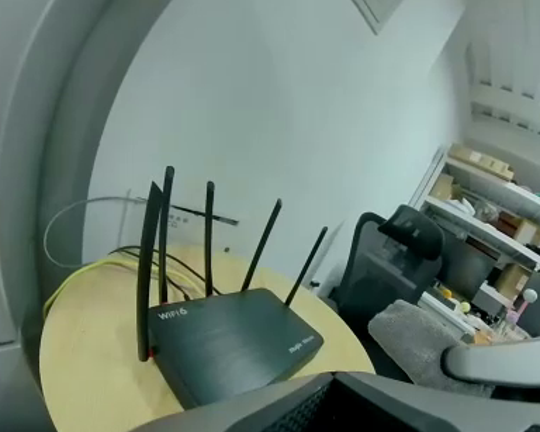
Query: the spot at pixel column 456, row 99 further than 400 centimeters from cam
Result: No.
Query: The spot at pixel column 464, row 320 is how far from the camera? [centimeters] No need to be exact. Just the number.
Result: 86
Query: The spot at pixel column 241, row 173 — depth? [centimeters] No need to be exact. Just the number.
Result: 65
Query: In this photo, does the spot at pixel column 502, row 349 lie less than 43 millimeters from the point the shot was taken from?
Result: No.
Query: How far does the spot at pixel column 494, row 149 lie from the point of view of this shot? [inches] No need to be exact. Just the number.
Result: 67
